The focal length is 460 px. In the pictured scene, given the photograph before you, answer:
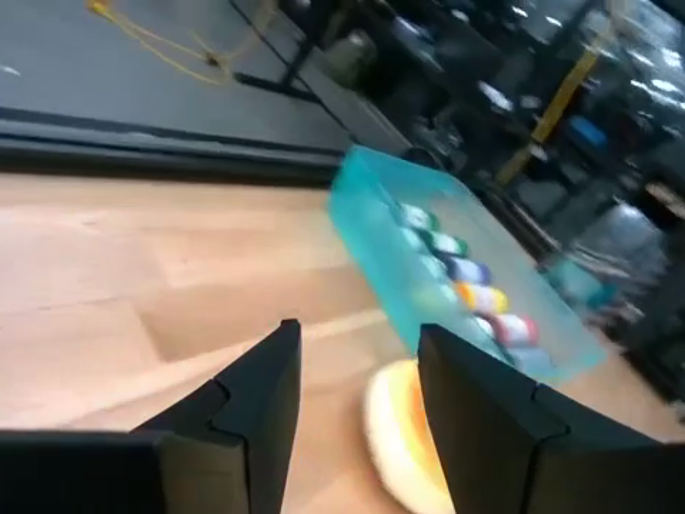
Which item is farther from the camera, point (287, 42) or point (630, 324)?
point (287, 42)

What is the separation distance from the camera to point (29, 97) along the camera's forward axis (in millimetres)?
1625

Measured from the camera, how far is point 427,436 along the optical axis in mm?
270

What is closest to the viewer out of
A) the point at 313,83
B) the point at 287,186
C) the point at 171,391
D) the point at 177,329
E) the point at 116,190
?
the point at 171,391

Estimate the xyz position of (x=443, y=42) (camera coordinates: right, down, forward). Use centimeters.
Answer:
(49.5, -106.7, 232.7)

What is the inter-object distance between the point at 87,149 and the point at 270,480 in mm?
294

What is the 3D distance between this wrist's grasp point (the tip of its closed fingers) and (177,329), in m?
0.182

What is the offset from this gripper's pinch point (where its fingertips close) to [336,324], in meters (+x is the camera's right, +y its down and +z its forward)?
(-0.009, 0.031, 0.239)

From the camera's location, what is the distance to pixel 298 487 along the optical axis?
238 mm

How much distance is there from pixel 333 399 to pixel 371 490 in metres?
0.058

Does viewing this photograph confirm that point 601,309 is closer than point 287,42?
Yes

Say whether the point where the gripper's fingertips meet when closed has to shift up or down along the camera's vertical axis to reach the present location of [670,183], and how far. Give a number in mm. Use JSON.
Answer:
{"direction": "up", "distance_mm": 60}

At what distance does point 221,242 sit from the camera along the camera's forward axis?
1.102 feet

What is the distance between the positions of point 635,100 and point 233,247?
3.700 meters

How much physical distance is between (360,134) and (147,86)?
1.658 meters

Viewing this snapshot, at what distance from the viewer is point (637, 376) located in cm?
66.1

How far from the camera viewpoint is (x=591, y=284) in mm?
580

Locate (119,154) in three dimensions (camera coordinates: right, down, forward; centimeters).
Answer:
(-15.4, -7.0, 30.9)

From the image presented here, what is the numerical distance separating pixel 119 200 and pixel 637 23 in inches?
149.54

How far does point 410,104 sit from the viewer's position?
3.390 meters

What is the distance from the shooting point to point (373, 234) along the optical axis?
41.4 centimetres

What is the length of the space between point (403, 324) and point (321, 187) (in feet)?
0.584

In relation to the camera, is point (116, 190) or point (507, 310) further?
point (507, 310)

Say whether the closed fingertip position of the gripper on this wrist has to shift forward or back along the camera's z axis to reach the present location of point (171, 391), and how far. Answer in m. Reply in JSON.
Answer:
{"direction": "forward", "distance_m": 0.123}

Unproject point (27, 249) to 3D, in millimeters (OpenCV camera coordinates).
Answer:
(-170, -4, 238)

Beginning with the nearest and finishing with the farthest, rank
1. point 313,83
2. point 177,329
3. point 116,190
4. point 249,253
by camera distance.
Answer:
point 177,329 → point 116,190 → point 249,253 → point 313,83

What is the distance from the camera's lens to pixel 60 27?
2081 mm
